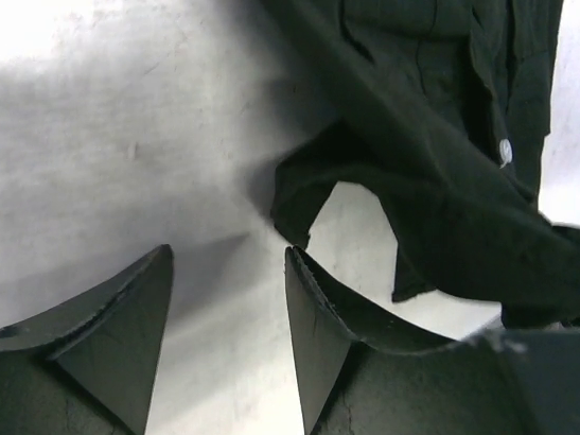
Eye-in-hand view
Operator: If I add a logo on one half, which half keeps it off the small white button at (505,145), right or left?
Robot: left
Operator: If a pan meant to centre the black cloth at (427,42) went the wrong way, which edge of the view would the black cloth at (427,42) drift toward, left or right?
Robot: right
